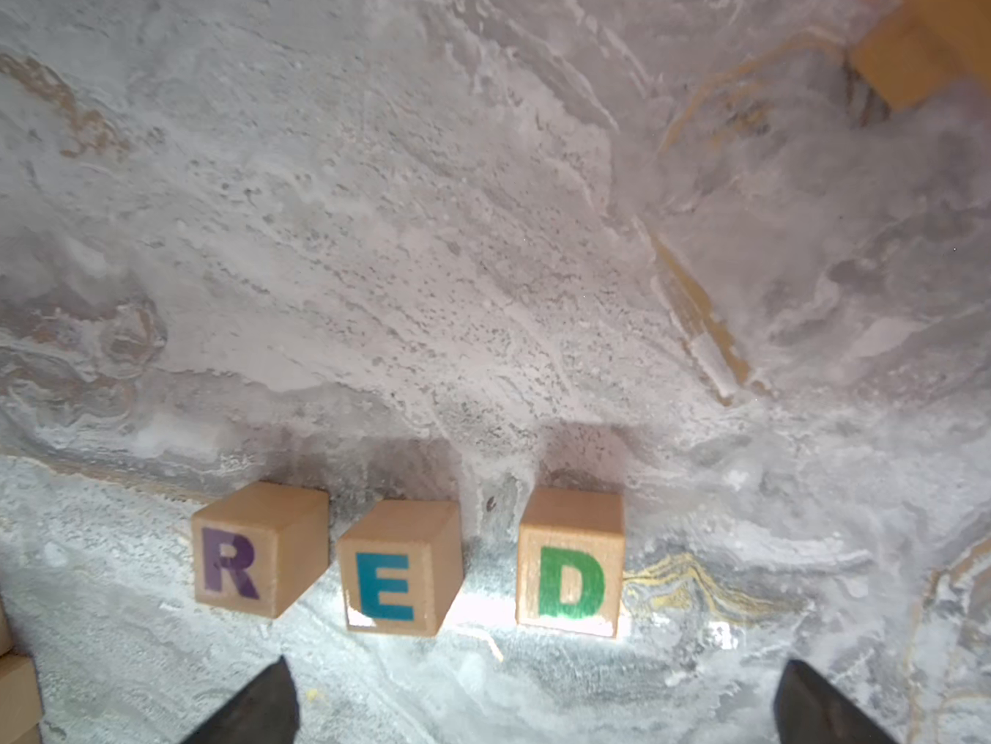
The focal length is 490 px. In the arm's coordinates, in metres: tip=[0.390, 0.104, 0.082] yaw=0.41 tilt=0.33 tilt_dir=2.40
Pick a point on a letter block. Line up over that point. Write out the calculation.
Letter block: pixel (574, 523)
Spot straight below the gripper: (552, 579)
Error right in the picture ≈ 0.006 m
Error up in the picture ≈ 0.013 m
Picture right, in the arm's axes = (cos(yaw), sin(yaw)) = (cos(0.41), sin(0.41)) = (0.917, 0.399)
Picture up, in the arm's axes = (-sin(yaw), cos(yaw)) = (-0.399, 0.917)
Move = error right * picture right + error up * picture up = 0.006 * (0.917, 0.399) + 0.013 * (-0.399, 0.917) = (0.000, 0.014) m
New position = tip + move = (0.390, 0.104) + (0.000, 0.014) = (0.390, 0.118) m
Length of the move = sqrt(0.000^2 + 0.014^2) = 0.014 m
Already lined up (within 0.02 m)? 0.014 < 0.02, so yes
